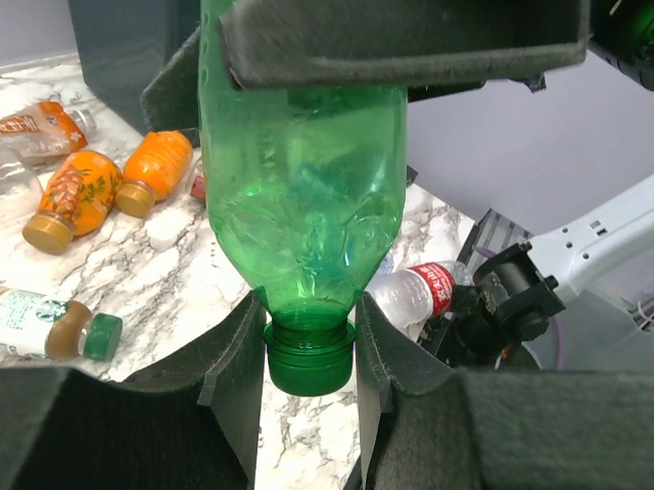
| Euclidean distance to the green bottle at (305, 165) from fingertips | 6.1 centimeters |
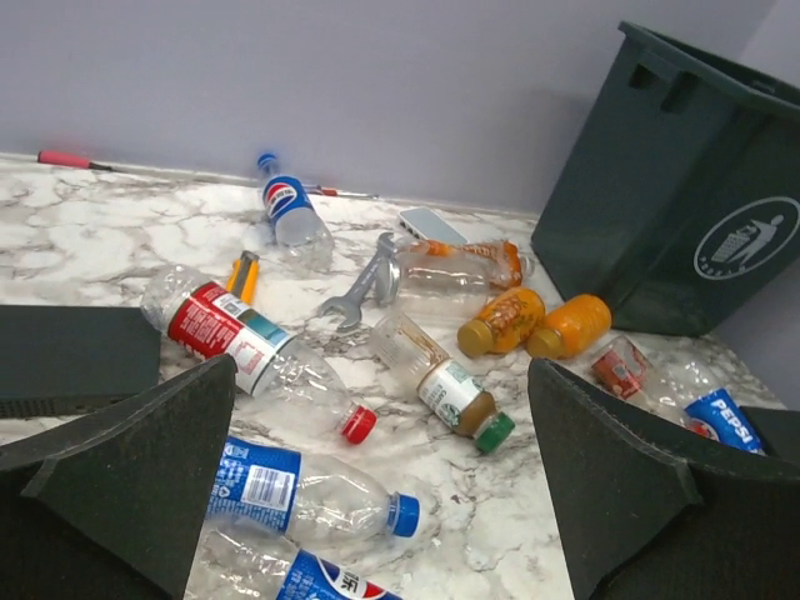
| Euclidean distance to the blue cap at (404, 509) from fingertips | 25.7 centimeters |
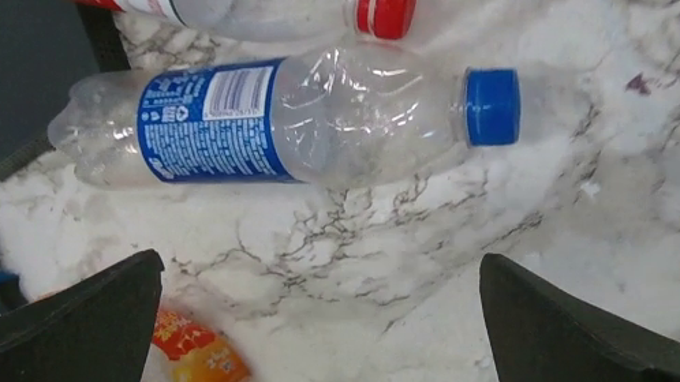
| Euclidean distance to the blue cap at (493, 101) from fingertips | 9.5 centimeters |
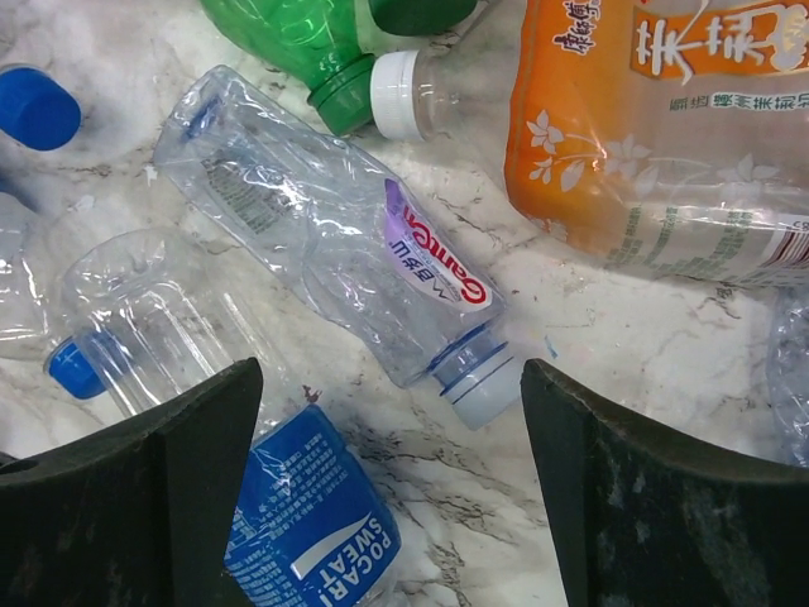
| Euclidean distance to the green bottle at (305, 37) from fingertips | 12.9 centimeters |
